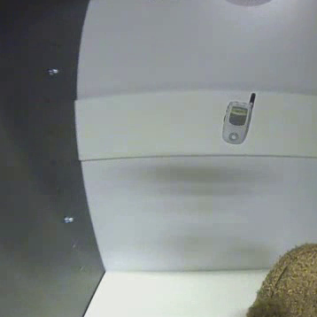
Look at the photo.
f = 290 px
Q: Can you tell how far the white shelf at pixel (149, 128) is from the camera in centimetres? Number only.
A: 28.4
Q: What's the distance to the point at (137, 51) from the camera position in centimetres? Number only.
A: 26.9
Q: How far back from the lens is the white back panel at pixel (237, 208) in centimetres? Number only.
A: 28.6
